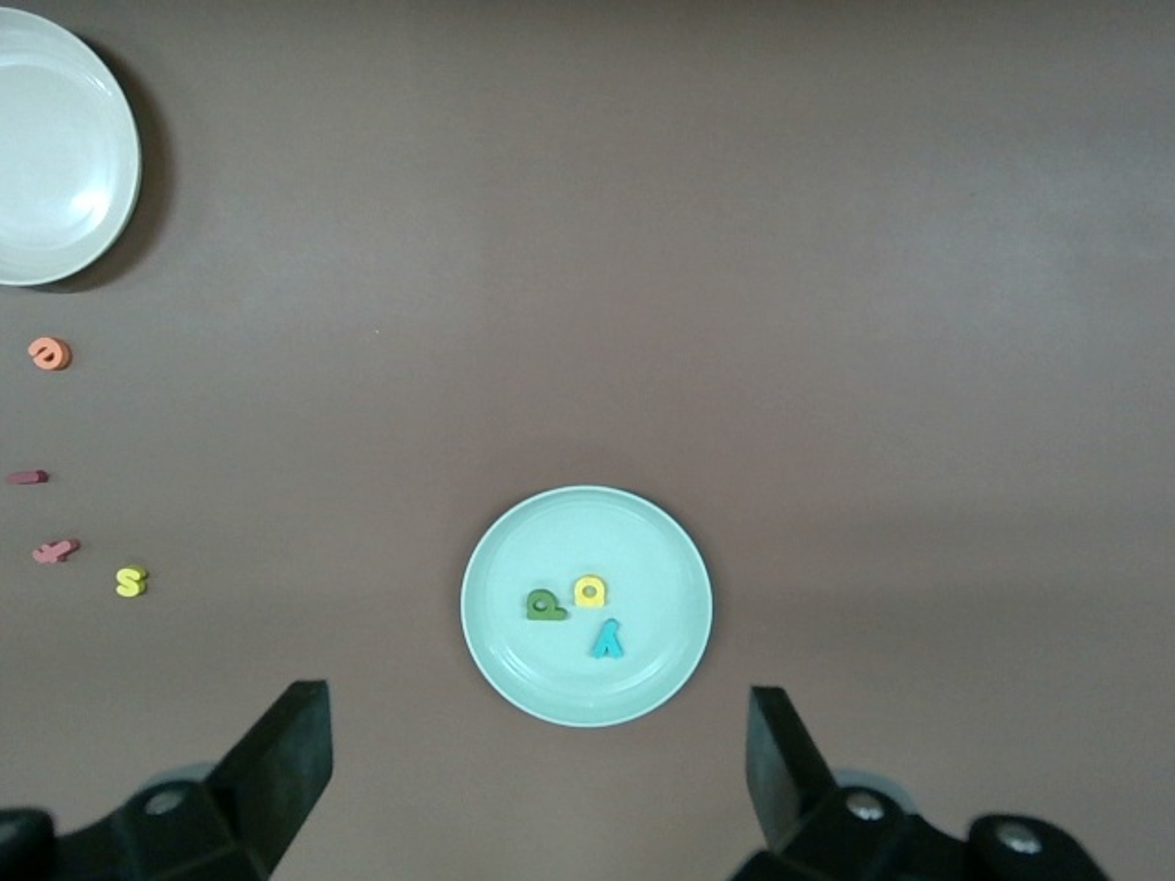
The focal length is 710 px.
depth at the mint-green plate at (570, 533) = 58 centimetres
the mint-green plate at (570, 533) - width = 20 centimetres
